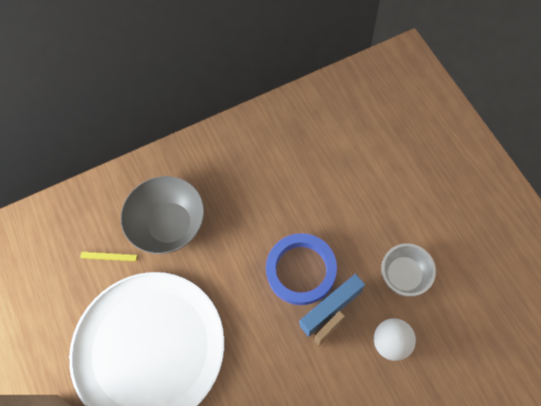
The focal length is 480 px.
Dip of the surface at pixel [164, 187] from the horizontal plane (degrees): 54
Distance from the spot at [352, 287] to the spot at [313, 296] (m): 0.06
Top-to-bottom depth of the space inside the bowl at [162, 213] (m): 0.04
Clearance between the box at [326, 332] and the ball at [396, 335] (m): 0.05
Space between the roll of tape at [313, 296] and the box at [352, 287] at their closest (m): 0.01
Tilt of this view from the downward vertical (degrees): 23
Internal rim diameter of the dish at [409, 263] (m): 0.07
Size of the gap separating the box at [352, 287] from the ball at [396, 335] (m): 0.05
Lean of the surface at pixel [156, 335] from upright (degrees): 90
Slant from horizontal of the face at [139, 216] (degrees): 44
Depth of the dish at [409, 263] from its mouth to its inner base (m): 0.03
